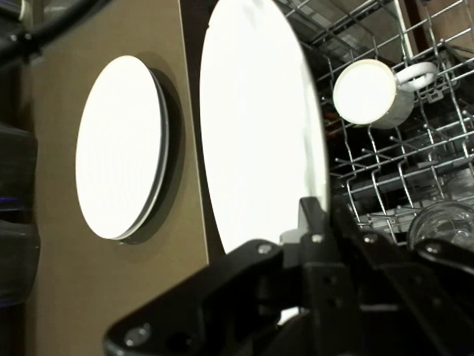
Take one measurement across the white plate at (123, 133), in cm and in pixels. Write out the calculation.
Real span ≈ 19.2 cm
Edge pixels: (108, 238), (136, 57)
Span in pixels = √((136 − 108)² + (238 − 57)²) = 183 px
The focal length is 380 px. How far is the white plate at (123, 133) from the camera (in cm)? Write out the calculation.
Distance = focal length × real span / span in pixels = 380 × 19.2 / 183 = 39.9 cm
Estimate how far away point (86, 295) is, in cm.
50.9
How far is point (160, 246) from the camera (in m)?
0.390
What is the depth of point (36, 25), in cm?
79.8
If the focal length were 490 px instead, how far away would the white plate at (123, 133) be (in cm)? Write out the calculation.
Distance = focal length × real span / span in pixels = 490 × 19.2 / 183 = 51.4 cm
